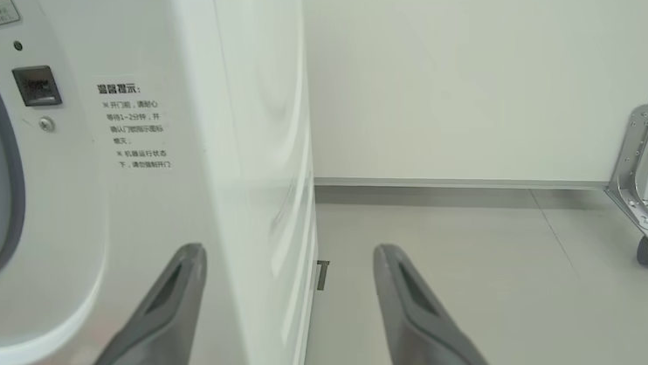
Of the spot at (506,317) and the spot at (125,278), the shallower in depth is the spot at (125,278).
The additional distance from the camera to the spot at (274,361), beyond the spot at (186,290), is 28 centimetres.
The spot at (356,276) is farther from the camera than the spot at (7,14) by 54 centimetres.
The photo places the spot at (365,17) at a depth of 74 centimetres.
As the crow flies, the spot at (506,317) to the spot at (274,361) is 43 centimetres.
